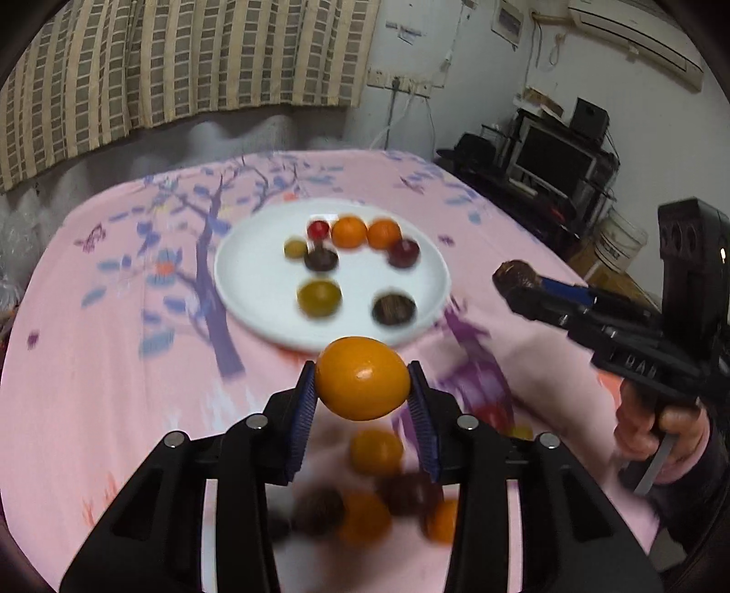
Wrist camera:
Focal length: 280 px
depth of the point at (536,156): 1.149 meters
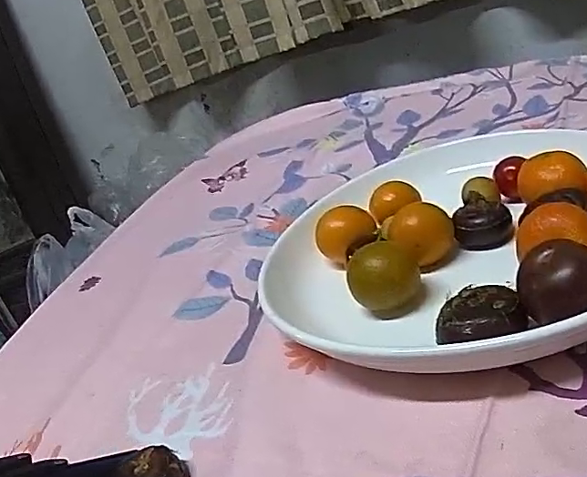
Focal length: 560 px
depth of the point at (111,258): 0.597 meters
